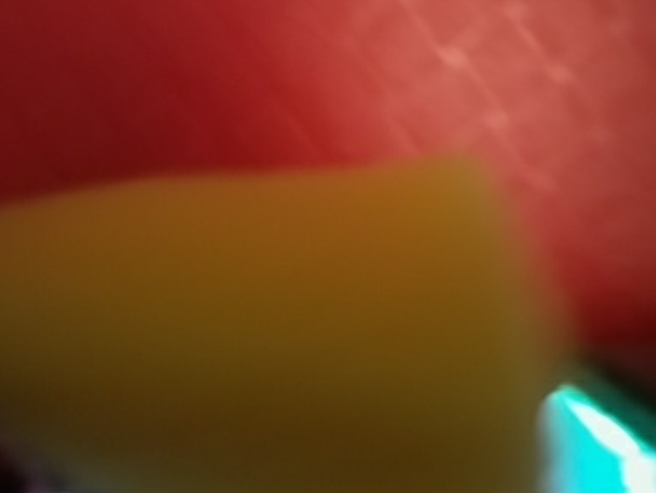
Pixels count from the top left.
> Distance of the spot at (548, 18) from the lens, in cm? Reply in plain English.
From where the picture was taken, the spot at (548, 18) is about 7 centimetres away.
> Find the depth of the spot at (493, 179). Report lengths in cm. Reply in plain English.
From the lens, the spot at (493, 179) is about 7 centimetres away.
> Estimate the camera's range to the spot at (184, 76). Report lengths in cm. Reply in plain English.
The camera sees the spot at (184, 76) at a depth of 7 centimetres.
> So how far away from us is the spot at (248, 133) in this picture, in cm? Reply in plain English.
The distance between the camera and the spot at (248, 133) comes out to 7 centimetres.
> How much distance separates the camera from the spot at (522, 122), in cm? Reply in plain English.
The spot at (522, 122) is at a depth of 7 centimetres.
> What's the camera depth reading for the spot at (126, 85), in cm? Reply in plain English.
In this image, the depth of the spot at (126, 85) is roughly 7 centimetres.
> In this picture, how far from the camera is the spot at (596, 196), in cm? Reply in plain English.
In this image, the depth of the spot at (596, 196) is roughly 7 centimetres.
